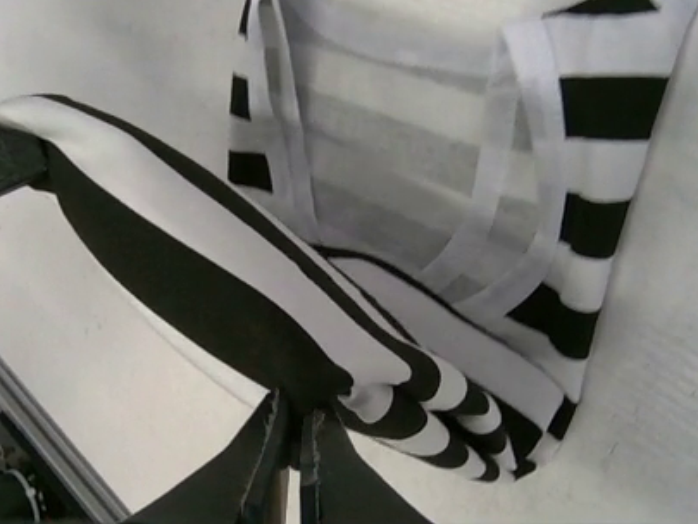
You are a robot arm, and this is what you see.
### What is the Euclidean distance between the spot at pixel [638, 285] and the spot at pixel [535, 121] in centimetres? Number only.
6.8

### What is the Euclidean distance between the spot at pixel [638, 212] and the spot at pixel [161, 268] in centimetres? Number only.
16.5

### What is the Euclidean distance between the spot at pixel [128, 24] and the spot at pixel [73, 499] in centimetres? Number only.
39.9

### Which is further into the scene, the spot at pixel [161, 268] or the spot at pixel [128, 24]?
spot at pixel [128, 24]

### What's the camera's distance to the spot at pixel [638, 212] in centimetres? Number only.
24.0

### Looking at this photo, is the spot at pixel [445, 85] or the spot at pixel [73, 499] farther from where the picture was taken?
spot at pixel [73, 499]

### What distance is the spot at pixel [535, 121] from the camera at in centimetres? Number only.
24.5

